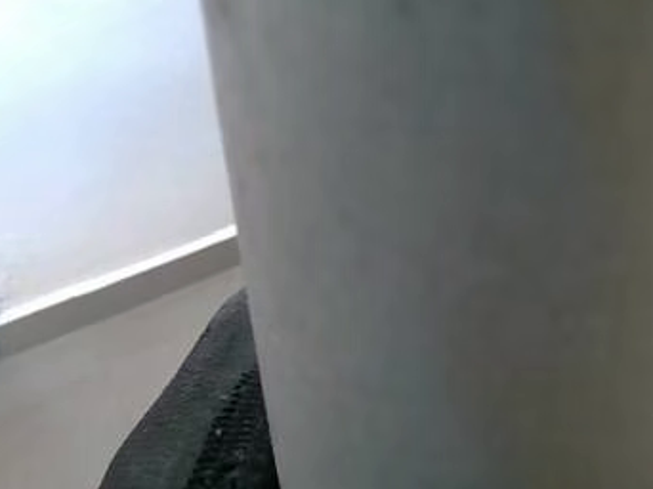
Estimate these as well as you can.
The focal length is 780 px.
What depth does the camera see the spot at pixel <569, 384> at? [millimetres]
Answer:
55
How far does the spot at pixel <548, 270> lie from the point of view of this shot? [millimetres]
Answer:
51
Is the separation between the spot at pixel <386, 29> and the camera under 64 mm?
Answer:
Yep
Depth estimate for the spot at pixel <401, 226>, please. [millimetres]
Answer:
52
